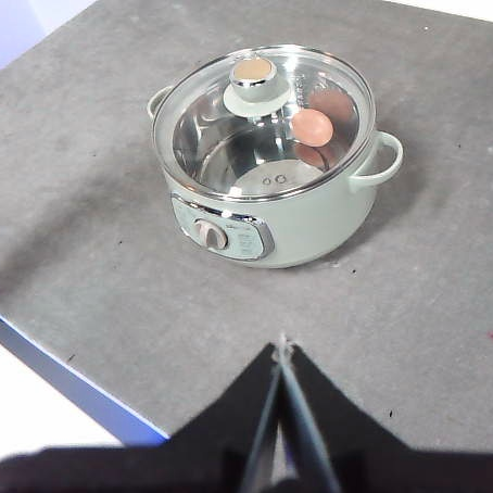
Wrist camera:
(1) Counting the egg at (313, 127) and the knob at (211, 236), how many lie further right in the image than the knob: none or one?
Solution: one
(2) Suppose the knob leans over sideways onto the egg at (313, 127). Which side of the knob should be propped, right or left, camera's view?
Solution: right
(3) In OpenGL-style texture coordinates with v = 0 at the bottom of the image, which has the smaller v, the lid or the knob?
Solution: the knob
